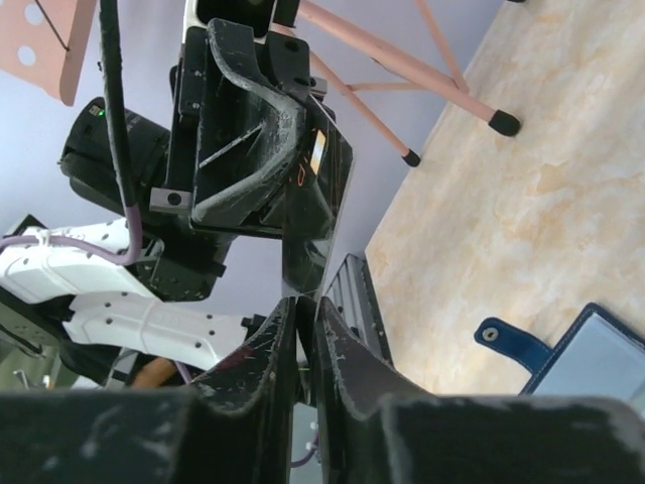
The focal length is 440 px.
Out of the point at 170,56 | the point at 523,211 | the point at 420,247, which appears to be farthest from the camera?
the point at 170,56

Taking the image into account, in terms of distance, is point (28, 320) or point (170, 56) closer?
point (28, 320)

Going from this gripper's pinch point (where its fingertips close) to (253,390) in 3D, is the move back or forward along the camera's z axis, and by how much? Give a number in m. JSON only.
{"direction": "back", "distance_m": 0.075}

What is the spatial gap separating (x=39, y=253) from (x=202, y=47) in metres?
0.297

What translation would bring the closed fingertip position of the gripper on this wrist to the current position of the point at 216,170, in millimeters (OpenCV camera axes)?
(-41, -52, 41)

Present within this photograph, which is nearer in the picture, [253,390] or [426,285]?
[253,390]

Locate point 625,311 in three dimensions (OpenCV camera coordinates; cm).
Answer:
(16.8, 3.8, 24.1)

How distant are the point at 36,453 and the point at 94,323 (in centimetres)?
50.2

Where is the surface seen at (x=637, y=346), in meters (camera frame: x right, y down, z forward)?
(0.159, 0.053, 0.219)

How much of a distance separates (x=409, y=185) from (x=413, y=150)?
81 millimetres

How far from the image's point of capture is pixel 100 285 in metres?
0.384

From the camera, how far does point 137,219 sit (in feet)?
0.901

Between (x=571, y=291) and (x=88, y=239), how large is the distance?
0.382 meters

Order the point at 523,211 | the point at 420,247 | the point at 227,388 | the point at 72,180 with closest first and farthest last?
the point at 227,388 < the point at 72,180 < the point at 523,211 < the point at 420,247

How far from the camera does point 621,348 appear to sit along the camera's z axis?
0.222 metres

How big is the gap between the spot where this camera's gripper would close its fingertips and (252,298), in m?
0.698

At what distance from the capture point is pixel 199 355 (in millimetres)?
480

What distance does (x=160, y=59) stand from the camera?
647 millimetres

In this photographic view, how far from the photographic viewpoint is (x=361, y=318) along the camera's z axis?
0.610 meters

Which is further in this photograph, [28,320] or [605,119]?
[28,320]

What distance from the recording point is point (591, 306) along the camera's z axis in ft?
0.847

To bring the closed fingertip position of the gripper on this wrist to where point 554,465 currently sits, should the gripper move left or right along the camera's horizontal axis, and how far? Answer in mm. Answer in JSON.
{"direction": "right", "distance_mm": 21}

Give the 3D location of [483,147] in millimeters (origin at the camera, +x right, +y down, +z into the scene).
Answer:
(176, -103, 478)

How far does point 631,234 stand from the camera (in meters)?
0.256

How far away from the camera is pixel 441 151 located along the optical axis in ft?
1.919

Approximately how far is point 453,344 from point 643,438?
14.60 inches

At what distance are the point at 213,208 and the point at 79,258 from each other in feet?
0.837
